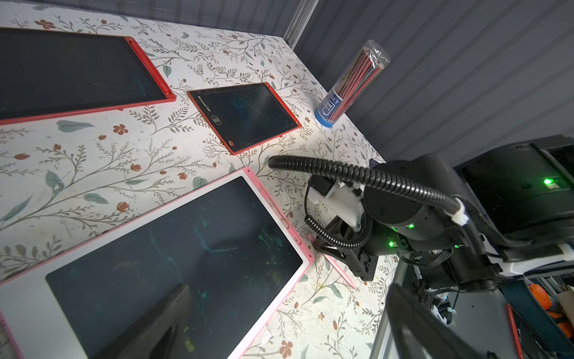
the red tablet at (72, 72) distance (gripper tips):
0.40 m
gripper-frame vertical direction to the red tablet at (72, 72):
up
